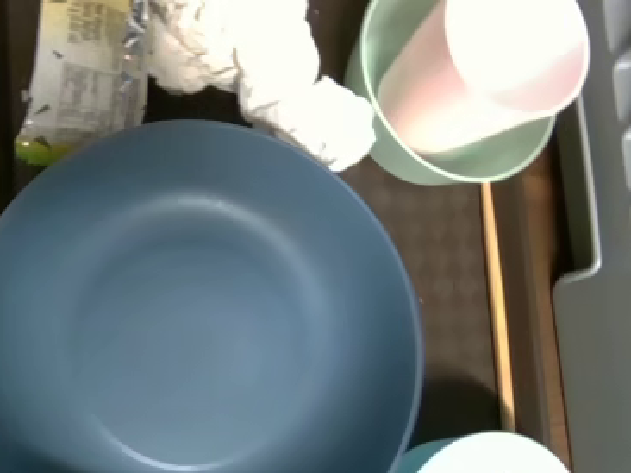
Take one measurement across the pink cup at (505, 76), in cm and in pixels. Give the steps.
True size ≈ 9.1 cm
Endpoints: (383, 76), (585, 76)
Size in pixels = 585 - 383 = 202 px
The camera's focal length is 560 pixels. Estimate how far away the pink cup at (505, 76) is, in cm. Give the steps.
Depth = focal length · true size / size in pixels = 560 · 9.1 / 202 = 25.2 cm
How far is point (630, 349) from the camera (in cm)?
30.7
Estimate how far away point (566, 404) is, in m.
0.347
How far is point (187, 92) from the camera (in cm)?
29.0
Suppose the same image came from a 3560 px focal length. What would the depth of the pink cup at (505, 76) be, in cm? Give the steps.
Depth = focal length · true size / size in pixels = 3560 · 9.1 / 202 = 160.4 cm
